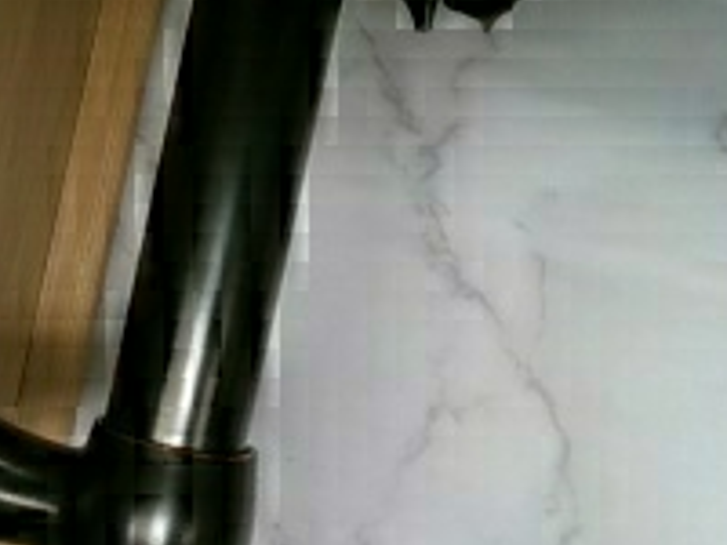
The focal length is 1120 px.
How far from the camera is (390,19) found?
0.734ft

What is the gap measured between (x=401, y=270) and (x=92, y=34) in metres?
0.076

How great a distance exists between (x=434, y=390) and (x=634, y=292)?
0.042 m

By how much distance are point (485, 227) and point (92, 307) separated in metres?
0.080

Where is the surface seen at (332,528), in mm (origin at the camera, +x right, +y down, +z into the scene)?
(-6, 50, 225)

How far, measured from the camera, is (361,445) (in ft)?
0.737

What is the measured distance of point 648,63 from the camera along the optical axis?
0.713ft

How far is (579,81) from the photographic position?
0.718ft

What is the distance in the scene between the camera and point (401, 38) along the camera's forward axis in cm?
22.3

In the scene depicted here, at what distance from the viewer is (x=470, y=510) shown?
0.725 ft

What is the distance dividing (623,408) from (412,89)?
7.2 centimetres

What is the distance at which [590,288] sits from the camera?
21.9cm

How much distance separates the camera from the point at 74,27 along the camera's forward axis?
0.201 m

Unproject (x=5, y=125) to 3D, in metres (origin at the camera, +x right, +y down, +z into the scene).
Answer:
(-0.059, -0.024, 0.180)

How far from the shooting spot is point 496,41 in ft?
0.724

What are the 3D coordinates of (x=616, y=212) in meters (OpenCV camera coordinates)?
(0.047, -0.011, 0.218)
